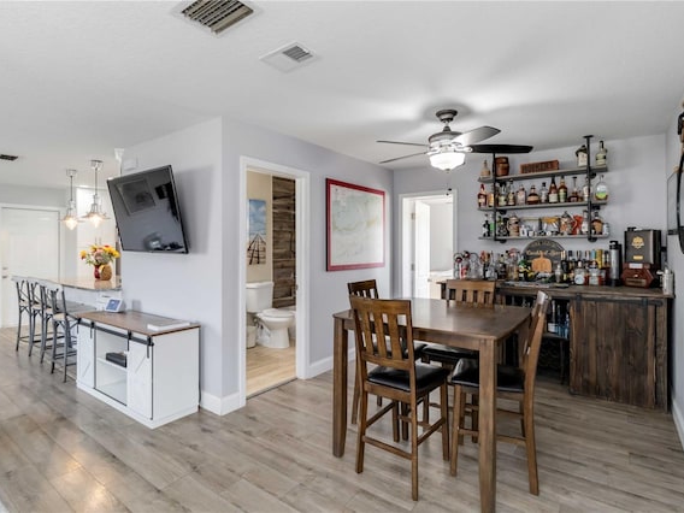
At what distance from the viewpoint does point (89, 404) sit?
3494 millimetres

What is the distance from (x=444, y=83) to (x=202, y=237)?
224 centimetres

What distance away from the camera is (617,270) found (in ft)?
12.4

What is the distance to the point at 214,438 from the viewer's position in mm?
2838

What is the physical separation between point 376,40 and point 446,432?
7.46ft

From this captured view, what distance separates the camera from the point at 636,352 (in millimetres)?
3235

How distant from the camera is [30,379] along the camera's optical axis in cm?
408

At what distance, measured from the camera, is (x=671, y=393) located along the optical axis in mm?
3176

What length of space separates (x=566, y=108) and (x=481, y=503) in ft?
9.03

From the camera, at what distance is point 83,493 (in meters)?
2.24

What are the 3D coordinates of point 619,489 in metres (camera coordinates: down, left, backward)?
(1.28, -1.52, -2.16)

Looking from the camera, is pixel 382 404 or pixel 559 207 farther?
pixel 559 207

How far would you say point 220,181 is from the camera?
325 cm

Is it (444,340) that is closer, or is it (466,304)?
(444,340)

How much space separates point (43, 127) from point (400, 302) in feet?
11.5

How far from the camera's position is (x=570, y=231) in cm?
406

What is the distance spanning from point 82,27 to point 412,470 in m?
2.74

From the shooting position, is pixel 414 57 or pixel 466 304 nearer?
pixel 414 57

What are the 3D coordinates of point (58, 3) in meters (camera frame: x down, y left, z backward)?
(-1.09, 1.22, -1.77)

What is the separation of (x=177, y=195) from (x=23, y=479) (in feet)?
7.22

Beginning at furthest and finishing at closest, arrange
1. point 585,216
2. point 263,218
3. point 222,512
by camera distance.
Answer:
point 263,218 → point 585,216 → point 222,512

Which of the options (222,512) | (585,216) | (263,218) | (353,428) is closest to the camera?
(222,512)

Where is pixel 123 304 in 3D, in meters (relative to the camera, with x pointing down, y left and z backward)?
(0.48, 2.21, -4.16)
